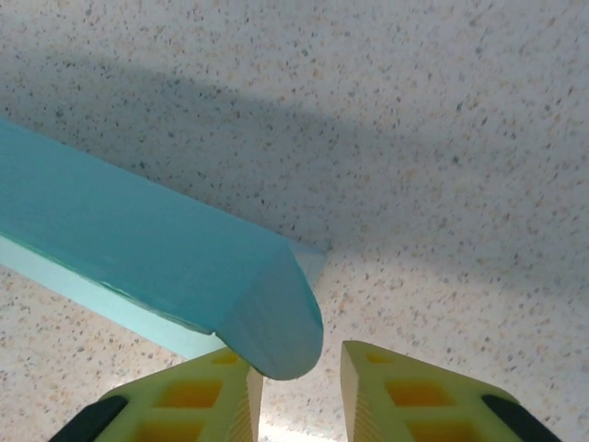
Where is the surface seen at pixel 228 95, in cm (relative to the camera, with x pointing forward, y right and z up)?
(22.5, -4.2, 8.1)

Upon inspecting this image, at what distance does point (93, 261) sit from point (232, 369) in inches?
1.45

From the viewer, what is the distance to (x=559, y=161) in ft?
0.648

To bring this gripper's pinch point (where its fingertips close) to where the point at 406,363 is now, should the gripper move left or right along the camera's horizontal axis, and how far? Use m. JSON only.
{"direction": "right", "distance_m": 0.022}

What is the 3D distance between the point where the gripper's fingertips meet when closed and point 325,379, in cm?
12.0

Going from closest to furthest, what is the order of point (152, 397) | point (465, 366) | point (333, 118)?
1. point (152, 397)
2. point (465, 366)
3. point (333, 118)

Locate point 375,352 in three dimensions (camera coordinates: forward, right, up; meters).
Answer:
(0.082, 0.018, -0.029)

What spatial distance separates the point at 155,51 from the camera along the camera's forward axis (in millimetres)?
235

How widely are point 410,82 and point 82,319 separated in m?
0.246

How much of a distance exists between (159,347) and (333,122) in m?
0.169

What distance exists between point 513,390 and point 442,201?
107mm

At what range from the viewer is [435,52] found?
0.213m

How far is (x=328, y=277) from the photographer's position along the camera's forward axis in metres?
0.206

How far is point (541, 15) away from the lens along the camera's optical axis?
0.681 feet

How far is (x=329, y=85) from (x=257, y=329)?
18.0cm

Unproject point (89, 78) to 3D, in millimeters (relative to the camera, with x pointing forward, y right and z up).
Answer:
(239, -138, 98)

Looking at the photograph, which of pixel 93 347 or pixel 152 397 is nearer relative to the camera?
pixel 152 397

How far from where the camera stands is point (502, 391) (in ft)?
0.211

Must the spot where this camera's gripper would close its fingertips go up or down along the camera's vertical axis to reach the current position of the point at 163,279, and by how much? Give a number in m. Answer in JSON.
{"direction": "up", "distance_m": 0.023}

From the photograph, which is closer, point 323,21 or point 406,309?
point 406,309

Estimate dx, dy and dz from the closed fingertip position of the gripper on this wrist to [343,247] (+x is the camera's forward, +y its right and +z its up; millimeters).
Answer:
(114, 26, 22)

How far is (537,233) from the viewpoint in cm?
19.5

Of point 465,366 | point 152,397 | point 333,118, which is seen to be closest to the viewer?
point 152,397

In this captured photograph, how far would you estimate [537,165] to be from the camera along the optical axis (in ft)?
0.652

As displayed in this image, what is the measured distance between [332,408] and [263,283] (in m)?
0.150

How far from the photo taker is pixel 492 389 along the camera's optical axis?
6.5cm
